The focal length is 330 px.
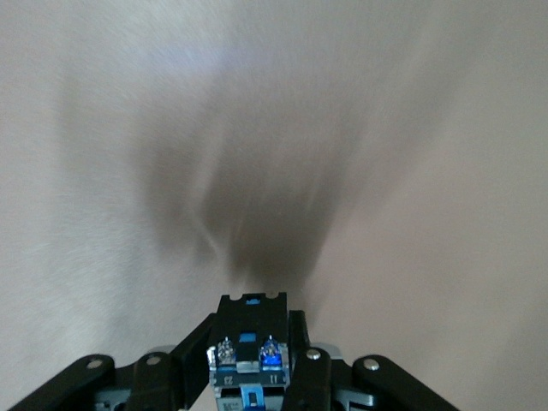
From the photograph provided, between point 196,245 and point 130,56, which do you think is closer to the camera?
point 130,56

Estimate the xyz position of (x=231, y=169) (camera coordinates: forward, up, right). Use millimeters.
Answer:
(152, 17, -20)

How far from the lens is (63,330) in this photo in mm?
164

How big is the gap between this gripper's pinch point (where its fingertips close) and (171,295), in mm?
45

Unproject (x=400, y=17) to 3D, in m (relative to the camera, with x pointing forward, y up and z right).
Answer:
(0.143, 0.083, 0.054)

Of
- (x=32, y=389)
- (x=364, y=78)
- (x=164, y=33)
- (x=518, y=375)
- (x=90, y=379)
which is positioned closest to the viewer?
(x=90, y=379)

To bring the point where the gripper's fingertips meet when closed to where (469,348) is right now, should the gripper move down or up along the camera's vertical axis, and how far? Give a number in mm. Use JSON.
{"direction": "down", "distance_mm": 42}

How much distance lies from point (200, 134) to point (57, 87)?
0.184ft

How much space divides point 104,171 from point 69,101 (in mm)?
30

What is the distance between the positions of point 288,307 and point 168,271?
6.9 centimetres

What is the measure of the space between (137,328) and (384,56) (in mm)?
180

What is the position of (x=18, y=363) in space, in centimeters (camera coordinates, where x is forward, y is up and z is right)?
(16.5, -7.9, -12.9)

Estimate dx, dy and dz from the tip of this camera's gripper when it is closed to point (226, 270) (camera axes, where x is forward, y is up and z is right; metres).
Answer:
(0.007, 0.027, -0.015)

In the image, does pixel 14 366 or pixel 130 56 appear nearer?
pixel 130 56

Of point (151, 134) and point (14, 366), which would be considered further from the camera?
point (14, 366)

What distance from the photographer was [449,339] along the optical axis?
0.743 feet

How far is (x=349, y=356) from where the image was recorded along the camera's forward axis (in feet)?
0.70

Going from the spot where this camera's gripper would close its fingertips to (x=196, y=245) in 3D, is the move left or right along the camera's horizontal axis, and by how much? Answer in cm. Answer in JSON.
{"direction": "left", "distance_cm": 2.8}

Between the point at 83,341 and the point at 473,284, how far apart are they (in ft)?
0.76

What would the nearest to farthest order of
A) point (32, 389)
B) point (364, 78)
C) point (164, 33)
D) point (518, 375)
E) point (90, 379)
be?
point (90, 379) → point (164, 33) → point (364, 78) → point (32, 389) → point (518, 375)

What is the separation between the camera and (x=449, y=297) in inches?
8.33

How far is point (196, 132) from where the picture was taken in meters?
0.14

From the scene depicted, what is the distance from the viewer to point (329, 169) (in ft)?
0.53

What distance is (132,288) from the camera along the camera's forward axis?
164mm

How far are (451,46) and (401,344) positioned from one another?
178 millimetres

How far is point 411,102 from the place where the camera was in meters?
0.16

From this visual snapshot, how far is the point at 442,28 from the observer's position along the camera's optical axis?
0.15 m
